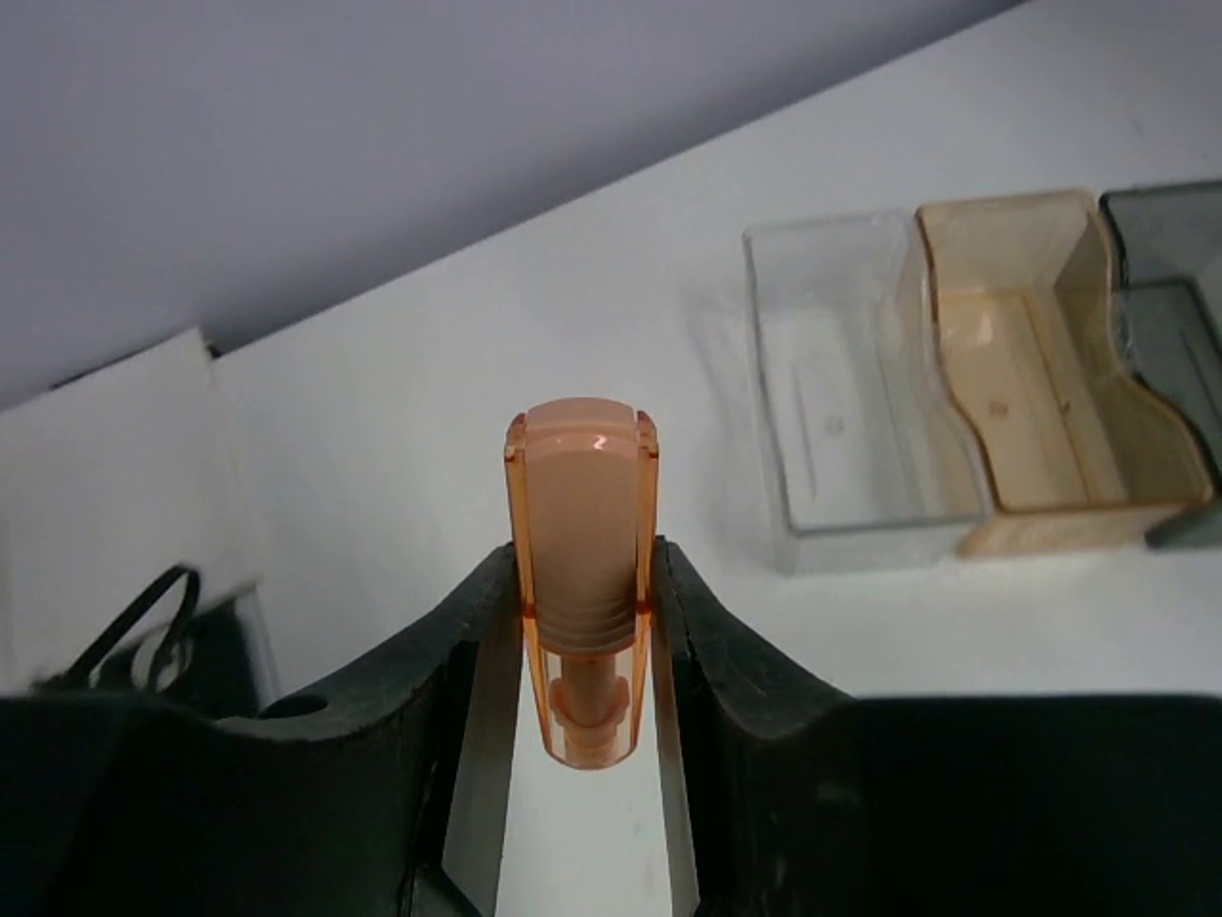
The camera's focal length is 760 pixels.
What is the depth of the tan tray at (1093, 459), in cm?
34.6
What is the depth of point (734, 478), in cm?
37.1
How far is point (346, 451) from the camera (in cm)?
40.6
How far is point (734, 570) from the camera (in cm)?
35.1
